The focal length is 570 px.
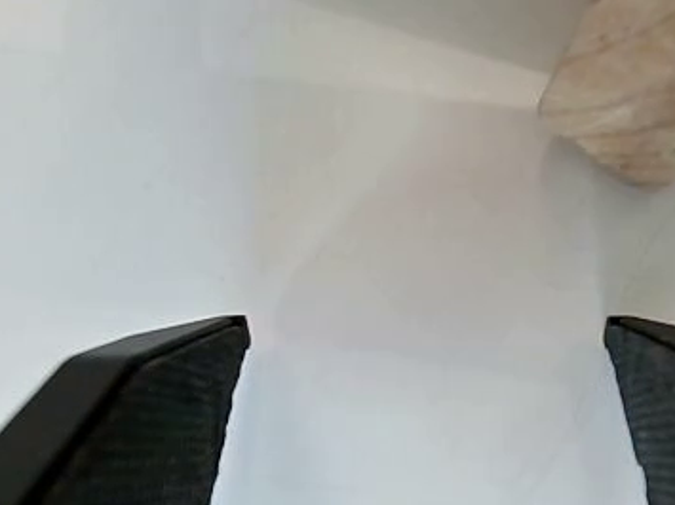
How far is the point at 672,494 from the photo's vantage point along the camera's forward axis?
6.9 cm

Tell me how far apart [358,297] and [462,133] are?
38mm

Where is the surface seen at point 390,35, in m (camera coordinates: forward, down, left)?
(0.119, -0.043, -0.011)

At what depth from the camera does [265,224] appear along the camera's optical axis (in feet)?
0.38

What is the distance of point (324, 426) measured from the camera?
0.10m

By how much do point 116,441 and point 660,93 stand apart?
0.273 ft

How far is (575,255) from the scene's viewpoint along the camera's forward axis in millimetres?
103

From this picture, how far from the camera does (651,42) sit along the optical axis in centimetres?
7.4

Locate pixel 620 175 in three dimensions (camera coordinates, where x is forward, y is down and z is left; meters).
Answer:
(0.103, -0.015, -0.053)

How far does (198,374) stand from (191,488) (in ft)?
0.05

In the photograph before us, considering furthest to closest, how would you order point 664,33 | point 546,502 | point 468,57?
1. point 468,57
2. point 546,502
3. point 664,33

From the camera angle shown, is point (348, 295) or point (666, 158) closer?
point (666, 158)

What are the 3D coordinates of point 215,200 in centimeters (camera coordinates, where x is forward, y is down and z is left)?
(11.9, -1.0, 2.4)

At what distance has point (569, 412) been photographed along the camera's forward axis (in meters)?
0.10

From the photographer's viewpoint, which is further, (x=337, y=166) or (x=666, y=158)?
(x=337, y=166)

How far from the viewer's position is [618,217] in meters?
0.10

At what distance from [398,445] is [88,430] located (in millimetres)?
55

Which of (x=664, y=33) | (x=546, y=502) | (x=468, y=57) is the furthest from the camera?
(x=468, y=57)

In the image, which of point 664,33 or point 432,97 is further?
point 432,97

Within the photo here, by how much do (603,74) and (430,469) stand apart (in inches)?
2.80

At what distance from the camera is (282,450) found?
104 millimetres

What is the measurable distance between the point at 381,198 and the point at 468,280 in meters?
0.02

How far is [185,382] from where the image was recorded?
0.270 ft
